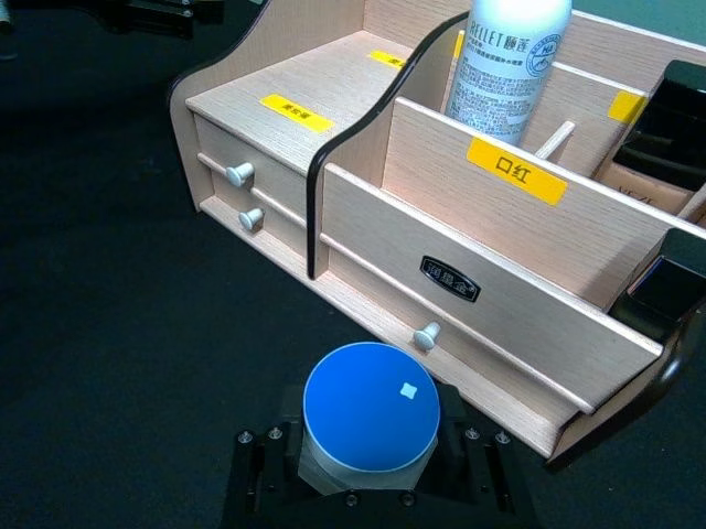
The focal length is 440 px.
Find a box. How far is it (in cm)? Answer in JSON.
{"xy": [484, 252], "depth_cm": 17.8}
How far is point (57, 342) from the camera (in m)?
0.237
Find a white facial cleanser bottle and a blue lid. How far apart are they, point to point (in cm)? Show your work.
White facial cleanser bottle: at (514, 55), depth ≈ 19.1 cm
Blue lid: at (370, 401), depth ≈ 15.0 cm
Gap in the image plane ≈ 15.5 cm
Depth gap = 19.1 − 15.0 = 4.1 cm
Straight-line distance = √(gap in the image plane² + depth gap²) = √(15.5² + 4.1²) = 16.0 cm
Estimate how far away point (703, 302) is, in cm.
13.8
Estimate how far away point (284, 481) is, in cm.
12.3
